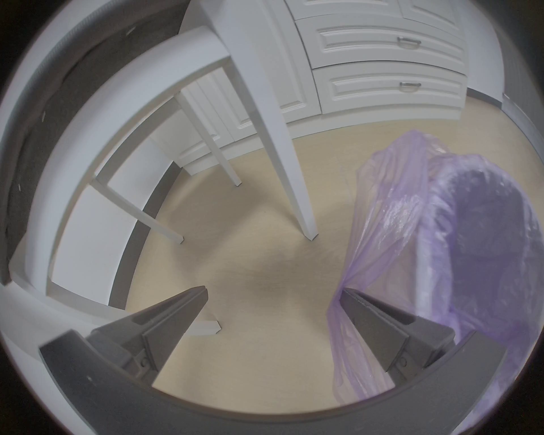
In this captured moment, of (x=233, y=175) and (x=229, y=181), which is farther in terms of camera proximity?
(x=229, y=181)

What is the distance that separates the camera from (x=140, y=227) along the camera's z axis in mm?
650

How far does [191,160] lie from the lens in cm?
71.1

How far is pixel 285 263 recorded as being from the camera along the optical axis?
13.20 inches

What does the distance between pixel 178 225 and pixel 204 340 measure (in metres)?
0.49

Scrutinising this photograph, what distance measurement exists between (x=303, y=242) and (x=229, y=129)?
56.9 centimetres

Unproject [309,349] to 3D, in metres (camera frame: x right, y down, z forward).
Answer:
(0.073, 0.251, 0.217)

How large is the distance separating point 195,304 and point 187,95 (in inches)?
28.02

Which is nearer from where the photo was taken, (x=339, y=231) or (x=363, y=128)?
(x=339, y=231)

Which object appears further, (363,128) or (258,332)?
(363,128)

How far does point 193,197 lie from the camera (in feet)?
2.20

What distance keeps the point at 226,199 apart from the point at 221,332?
44.1cm

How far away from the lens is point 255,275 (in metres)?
0.34

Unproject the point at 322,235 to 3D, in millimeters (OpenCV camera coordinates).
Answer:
(120, 41, 339)

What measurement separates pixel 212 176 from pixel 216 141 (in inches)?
6.97

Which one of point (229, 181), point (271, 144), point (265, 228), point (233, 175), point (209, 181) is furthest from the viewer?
point (209, 181)

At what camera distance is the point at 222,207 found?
0.54 meters

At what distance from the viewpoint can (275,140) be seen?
144mm

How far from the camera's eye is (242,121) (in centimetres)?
54.3

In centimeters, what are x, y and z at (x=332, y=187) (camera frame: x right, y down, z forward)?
(17.7, -8.9, 40.1)

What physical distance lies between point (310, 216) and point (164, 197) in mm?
961

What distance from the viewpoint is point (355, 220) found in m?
0.33

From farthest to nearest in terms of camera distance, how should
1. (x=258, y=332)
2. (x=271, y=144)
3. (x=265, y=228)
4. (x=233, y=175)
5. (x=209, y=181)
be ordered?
(x=209, y=181) > (x=233, y=175) > (x=265, y=228) > (x=258, y=332) > (x=271, y=144)
